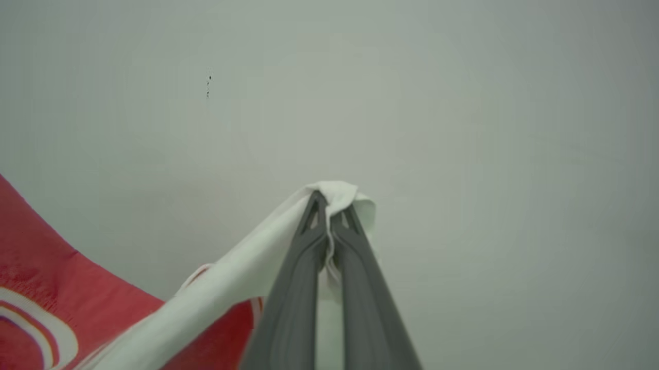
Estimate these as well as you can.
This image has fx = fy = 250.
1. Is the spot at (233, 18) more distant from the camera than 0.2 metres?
Yes.
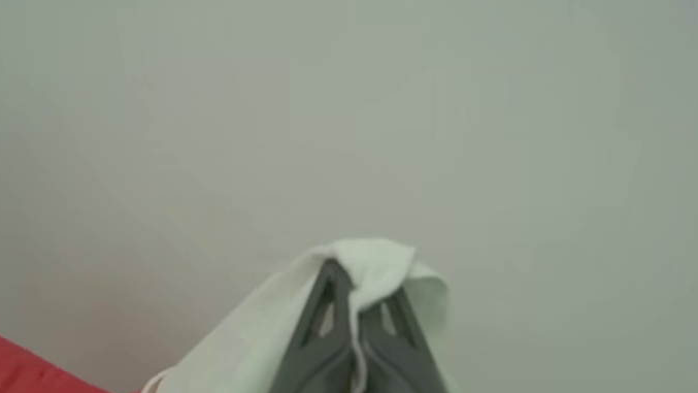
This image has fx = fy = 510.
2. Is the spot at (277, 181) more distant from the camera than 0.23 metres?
Yes.
